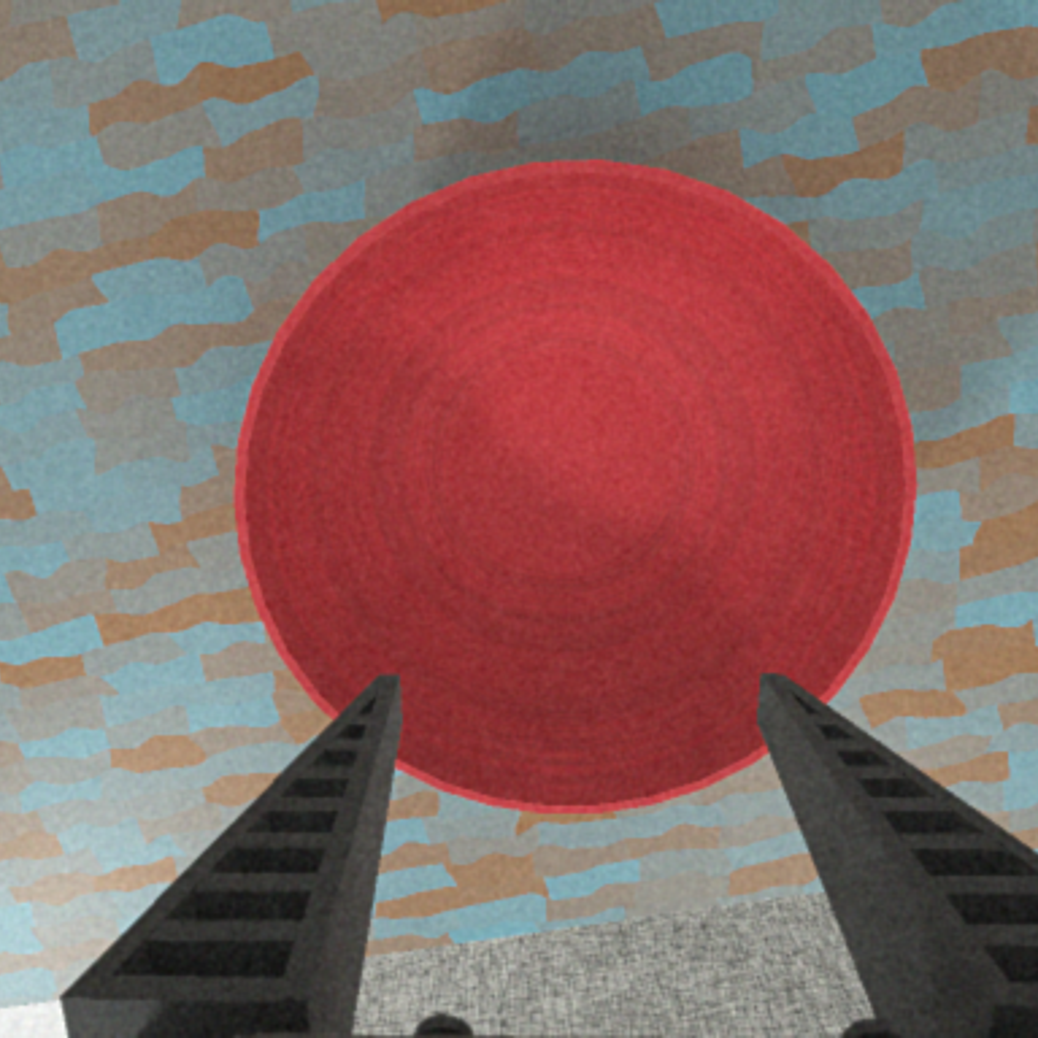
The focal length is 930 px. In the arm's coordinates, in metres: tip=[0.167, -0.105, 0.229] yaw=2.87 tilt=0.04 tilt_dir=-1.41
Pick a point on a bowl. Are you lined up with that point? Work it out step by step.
Bowl: pixel (574, 482)
Going straight down, the gripper lands at: (548, 463)
Offset right in the image ≈ 0.009 m
Offset up in the image ≈ -0.007 m
Image right, in the arm's axes = (cos(yaw), sin(yaw)) = (cos(2.87), sin(2.87)) = (-0.963, 0.268)
Image up, in the arm's axes = (-sin(yaw), cos(yaw)) = (-0.268, -0.963)
Move = offset right × image right + offset up × image up = 0.009 × (-0.963, 0.268) + (-0.007) × (-0.268, -0.963) = (-0.007, 0.009) m
New position = tip + move = (0.167, -0.105) + (-0.007, 0.009) = (0.160, -0.096) m
Distance to move = √((-0.007)² + 0.009²) = 0.011 m
Lined up (within 0.02 m)? 0.011 < 0.02, so yes
